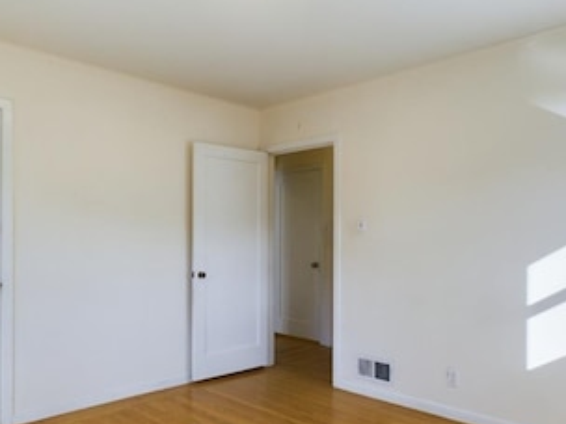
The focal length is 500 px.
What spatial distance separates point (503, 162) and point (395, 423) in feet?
6.16

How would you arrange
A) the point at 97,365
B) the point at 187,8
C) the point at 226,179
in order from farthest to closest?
1. the point at 226,179
2. the point at 97,365
3. the point at 187,8

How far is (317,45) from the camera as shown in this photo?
3351mm

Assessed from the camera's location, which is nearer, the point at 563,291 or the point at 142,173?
the point at 563,291

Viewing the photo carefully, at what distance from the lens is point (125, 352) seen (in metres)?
3.83

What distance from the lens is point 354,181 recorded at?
13.5 ft

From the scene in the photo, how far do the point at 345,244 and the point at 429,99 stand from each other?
4.25ft

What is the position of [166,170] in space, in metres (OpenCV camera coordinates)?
(-0.98, -0.34, 4.17)

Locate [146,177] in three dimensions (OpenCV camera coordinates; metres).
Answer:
(-1.11, -0.27, 4.03)

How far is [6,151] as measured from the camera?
324cm

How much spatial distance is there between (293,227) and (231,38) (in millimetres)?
3595

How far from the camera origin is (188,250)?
14.1ft

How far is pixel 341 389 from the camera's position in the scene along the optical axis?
4.10m

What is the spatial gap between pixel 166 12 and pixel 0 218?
1.69m

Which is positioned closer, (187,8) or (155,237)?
(187,8)

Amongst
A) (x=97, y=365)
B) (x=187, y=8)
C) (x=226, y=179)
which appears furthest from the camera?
(x=226, y=179)

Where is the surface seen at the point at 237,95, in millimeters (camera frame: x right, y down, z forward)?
(-417, -1028, 4501)

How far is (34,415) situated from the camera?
10.8ft

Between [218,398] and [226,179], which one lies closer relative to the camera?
[218,398]

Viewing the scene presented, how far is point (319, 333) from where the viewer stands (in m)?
6.06

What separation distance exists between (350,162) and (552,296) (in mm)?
1782

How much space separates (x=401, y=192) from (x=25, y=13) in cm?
273

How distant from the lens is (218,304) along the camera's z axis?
14.6 feet
